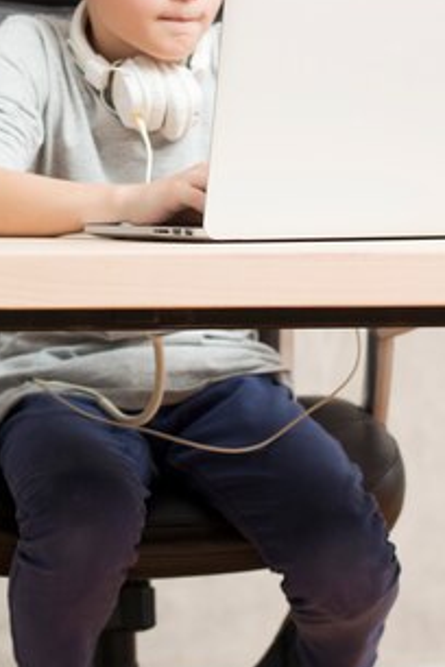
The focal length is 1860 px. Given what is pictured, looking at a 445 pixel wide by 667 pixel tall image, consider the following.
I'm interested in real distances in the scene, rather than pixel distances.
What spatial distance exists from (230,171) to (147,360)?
1.74 ft

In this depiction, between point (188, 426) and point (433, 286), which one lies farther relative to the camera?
point (188, 426)

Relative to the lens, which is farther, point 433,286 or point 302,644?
point 302,644

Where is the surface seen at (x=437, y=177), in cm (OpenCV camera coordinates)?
(14, -10, 125)

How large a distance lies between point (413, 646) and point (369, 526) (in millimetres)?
1112

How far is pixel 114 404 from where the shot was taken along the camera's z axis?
168 centimetres

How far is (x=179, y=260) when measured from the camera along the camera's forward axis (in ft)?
3.39

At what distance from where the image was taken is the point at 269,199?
1.20 metres

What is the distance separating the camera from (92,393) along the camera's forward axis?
166 cm

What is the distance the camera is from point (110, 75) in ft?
5.69

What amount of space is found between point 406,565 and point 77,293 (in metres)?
1.72

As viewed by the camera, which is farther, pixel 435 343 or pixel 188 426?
pixel 435 343

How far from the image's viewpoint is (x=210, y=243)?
1.19 metres

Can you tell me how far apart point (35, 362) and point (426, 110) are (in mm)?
593

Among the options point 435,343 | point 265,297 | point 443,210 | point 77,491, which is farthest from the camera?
point 435,343

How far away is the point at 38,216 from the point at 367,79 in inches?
12.8

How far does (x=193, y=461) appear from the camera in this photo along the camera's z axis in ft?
5.41

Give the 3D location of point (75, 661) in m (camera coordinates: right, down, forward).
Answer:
(-0.12, 0.28, 1.55)

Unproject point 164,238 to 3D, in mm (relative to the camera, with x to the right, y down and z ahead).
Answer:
(-39, -63, 1244)

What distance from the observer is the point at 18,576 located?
154cm

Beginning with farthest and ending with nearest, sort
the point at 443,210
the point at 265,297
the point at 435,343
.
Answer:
1. the point at 435,343
2. the point at 443,210
3. the point at 265,297

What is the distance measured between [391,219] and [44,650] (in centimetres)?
52

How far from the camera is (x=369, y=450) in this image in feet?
5.69
